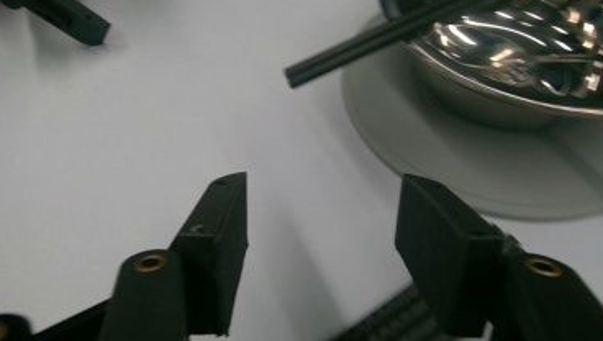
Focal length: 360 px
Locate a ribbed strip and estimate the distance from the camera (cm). (380, 335), 13.0 centimetres
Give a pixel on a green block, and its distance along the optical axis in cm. not visible
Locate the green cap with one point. not visible
